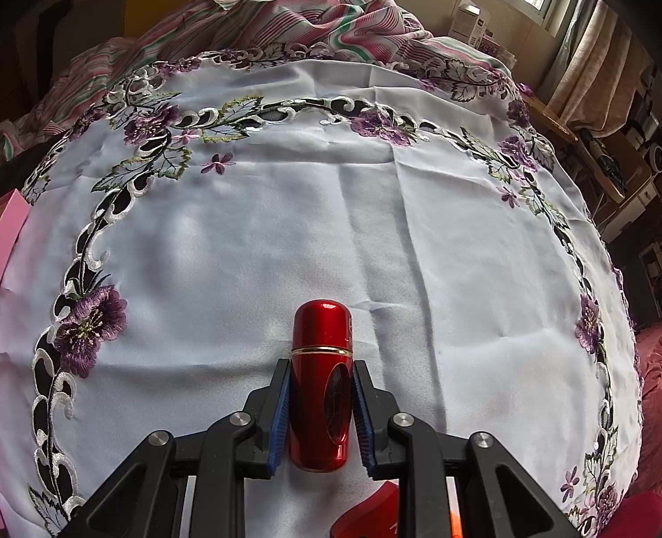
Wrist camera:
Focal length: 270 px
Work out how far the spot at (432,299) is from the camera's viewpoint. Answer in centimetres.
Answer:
14.9
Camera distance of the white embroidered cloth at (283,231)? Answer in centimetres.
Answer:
15.8
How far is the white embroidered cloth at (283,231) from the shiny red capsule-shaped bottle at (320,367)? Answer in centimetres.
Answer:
8.7
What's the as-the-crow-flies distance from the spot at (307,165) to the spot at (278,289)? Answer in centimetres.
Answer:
10.2
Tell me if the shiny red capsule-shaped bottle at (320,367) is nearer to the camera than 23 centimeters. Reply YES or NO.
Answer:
YES
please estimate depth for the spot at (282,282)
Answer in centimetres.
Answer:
14.1
